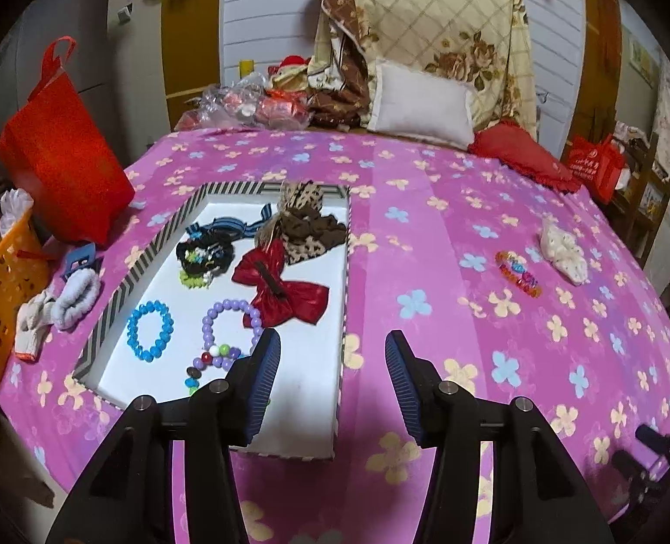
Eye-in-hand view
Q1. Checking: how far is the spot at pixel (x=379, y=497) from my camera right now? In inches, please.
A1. It's 5.2 inches away.

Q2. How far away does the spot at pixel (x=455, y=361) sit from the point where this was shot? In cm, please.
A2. The spot at pixel (x=455, y=361) sits about 21.4 centimetres away.

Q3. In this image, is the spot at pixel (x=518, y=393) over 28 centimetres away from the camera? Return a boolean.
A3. false

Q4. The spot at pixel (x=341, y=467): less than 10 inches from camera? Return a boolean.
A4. true

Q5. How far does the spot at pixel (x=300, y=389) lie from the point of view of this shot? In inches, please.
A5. Depth: 7.5 inches.

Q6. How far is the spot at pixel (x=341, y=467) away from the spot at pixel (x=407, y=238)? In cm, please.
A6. They're about 27.5 centimetres apart.

